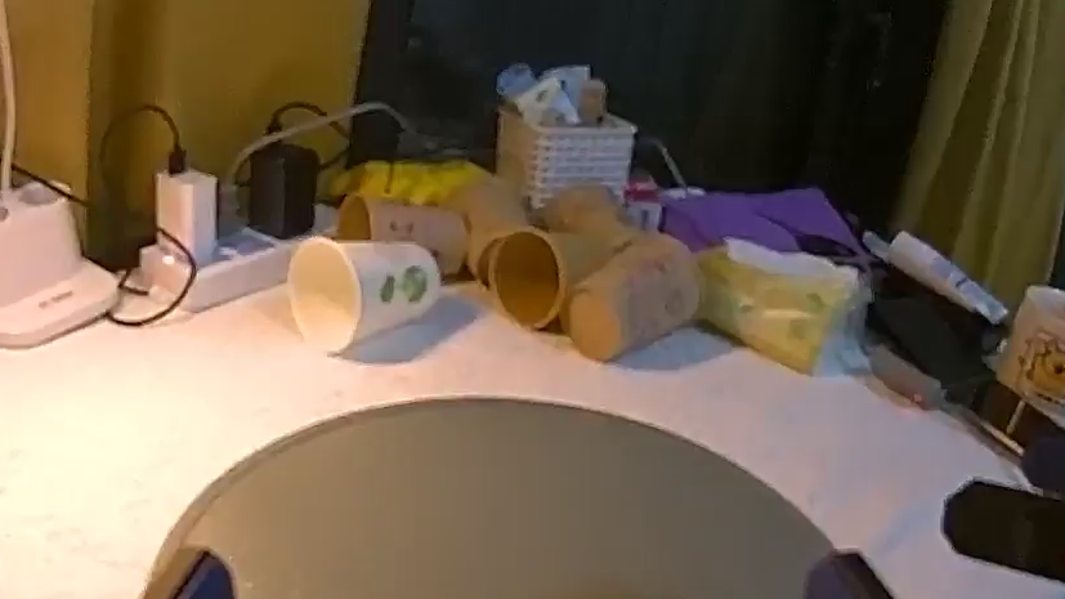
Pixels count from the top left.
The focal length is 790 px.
which way does the white basket located at 550,160 need to move to get to the white cup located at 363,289? left or right?
left
If the fingers spread to 100 mm, is the white cup narrow enough for them? Reply YES or NO.
YES
Which vertical direction in the frame gets the white cup over to the white basket located at 550,160?
up
